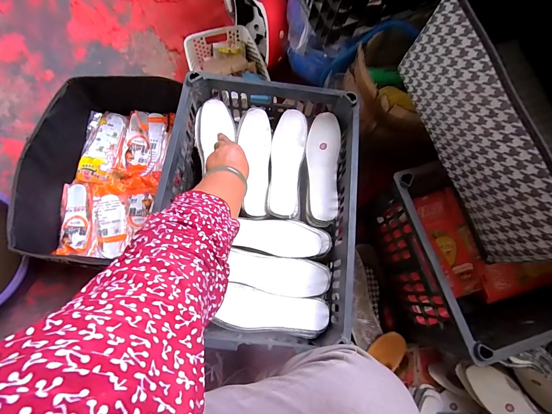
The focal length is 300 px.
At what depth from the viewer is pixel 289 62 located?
0.819 metres

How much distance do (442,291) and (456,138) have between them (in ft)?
0.838

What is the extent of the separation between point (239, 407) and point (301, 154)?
1.504 feet

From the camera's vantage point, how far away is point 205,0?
99.8 centimetres

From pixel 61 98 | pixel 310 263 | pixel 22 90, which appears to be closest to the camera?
pixel 310 263

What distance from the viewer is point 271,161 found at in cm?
62.1

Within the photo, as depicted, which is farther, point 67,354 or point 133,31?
point 133,31

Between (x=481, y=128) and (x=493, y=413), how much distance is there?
584 millimetres

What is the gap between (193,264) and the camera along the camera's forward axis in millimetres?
256

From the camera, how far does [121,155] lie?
29.98 inches

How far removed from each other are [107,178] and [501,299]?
101.6 cm

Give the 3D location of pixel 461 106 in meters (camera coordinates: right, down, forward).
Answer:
(0.286, -0.156, 0.457)

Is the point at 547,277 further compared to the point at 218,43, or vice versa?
the point at 218,43

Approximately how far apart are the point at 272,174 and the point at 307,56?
350mm

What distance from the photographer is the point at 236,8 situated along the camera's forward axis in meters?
0.885

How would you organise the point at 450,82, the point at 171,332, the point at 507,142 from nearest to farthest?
the point at 171,332, the point at 507,142, the point at 450,82

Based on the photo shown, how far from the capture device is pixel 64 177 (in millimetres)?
721

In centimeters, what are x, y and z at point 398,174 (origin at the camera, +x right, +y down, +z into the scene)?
(22.8, -6.1, 54.9)

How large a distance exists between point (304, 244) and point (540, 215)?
353 millimetres

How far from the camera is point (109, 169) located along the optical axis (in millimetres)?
749

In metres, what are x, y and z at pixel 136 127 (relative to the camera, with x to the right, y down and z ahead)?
(-0.363, -0.207, 0.774)

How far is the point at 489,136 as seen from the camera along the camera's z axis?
42.7cm

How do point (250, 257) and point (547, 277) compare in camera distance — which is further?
point (547, 277)
